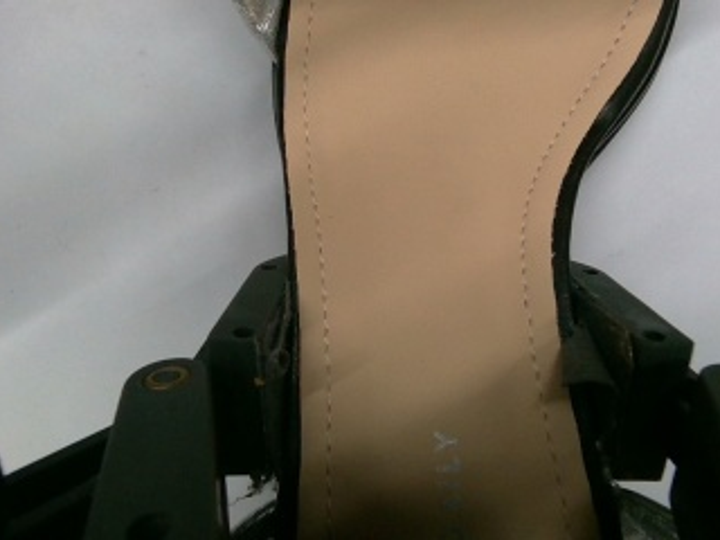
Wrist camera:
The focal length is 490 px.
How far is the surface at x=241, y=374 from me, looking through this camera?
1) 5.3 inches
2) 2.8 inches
2
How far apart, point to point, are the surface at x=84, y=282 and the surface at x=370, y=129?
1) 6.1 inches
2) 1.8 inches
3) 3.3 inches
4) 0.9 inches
3
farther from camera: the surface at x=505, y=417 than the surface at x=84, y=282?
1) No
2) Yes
1
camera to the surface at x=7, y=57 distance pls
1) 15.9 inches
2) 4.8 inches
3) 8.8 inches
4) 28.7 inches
2
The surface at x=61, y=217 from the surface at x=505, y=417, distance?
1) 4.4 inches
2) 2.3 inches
1
